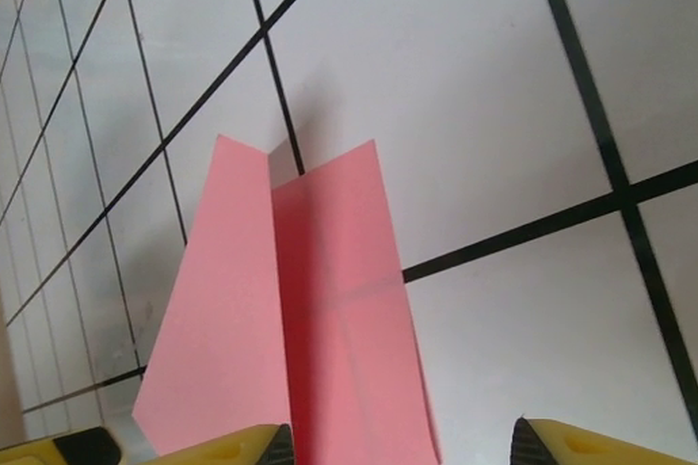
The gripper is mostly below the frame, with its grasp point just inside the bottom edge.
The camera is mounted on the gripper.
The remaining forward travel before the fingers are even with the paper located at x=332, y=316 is 84 mm.
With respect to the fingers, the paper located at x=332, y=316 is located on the left.
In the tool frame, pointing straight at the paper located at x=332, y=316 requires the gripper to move down.
